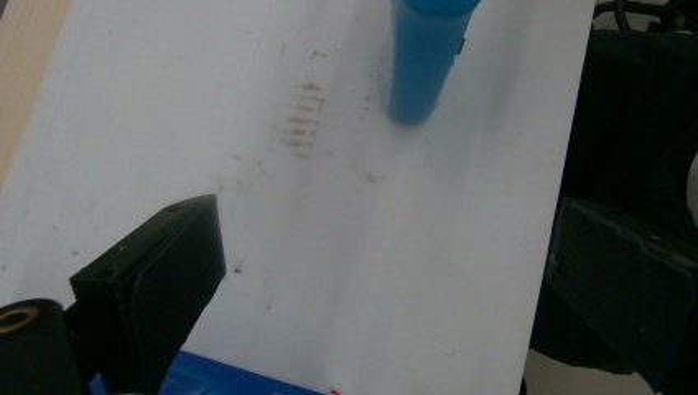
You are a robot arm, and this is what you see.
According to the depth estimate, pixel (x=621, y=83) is 0.408m from the camera.
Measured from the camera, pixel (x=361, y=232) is 0.316m away.
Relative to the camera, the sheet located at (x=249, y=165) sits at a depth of 0.329m.
